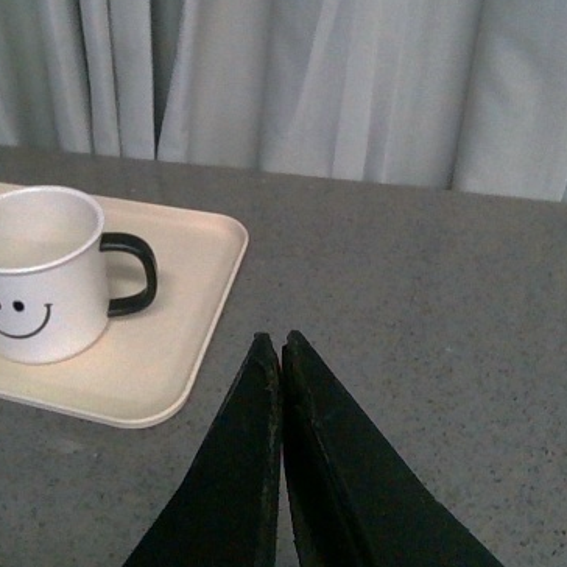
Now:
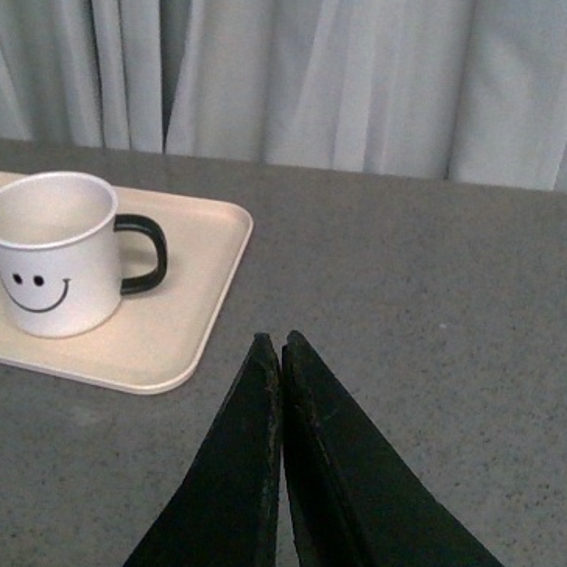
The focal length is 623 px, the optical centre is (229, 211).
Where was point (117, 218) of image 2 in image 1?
[103, 238]
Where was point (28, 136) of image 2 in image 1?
[14, 141]
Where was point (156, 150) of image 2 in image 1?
[148, 156]
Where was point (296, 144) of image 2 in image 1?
[294, 151]
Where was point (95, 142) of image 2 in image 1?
[84, 147]
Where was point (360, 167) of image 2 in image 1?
[361, 176]
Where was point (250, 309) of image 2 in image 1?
[244, 331]
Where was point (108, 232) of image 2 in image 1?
[93, 253]
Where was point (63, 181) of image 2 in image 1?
[45, 197]
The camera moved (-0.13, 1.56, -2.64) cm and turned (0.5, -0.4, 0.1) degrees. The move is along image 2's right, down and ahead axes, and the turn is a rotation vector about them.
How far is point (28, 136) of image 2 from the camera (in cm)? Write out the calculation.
Match in image 1: (14, 141)
Lens distortion: small
Corrected for the turn = (14, 141) rotated by (-0.5, 0.4, -0.1) degrees = (19, 147)
Disparity in y = 147 − 136 = 11 px
Pixels from centre = 147 − 211 = -64 px
Depth = (focal length × move down − pixels from centre × move ahead) ÷ disparity = (623 × 1.56 − (-64) × (-2.64)) ÷ 11 = (971.88 − 168.96) ÷ 11 = 802.92 ÷ 11 = 73.0 cm
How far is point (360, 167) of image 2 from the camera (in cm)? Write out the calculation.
Match in image 1: (361, 176)
Lens distortion: small
Corrected for the turn = (361, 176) rotated by (-0.5, 0.4, -0.1) degrees = (365, 181)
Disparity in y = 181 − 167 = 14 px
Pixels from centre = 181 − 211 = -30 px
Depth = (focal length × move down − pixels from centre × move ahead) ÷ disparity = (623 × 1.56 − (-30) × (-2.64)) ÷ 14 = (971.88 − 79.2) ÷ 14 = 892.68 ÷ 14 = 63.8 cm
